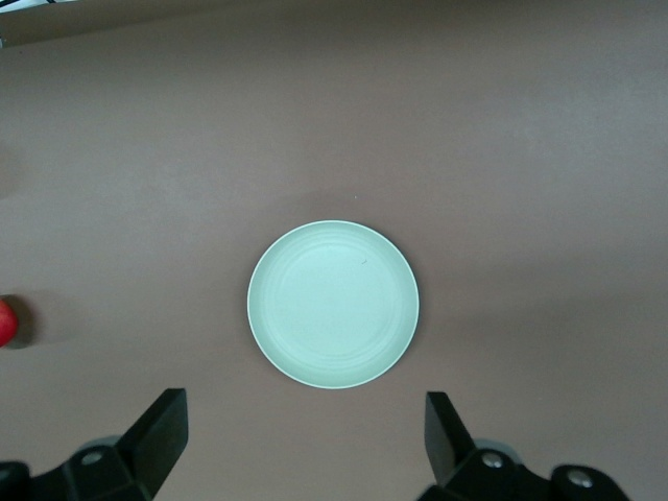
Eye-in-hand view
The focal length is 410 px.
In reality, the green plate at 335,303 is 0.230 m wide.
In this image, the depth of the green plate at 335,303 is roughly 0.556 m.
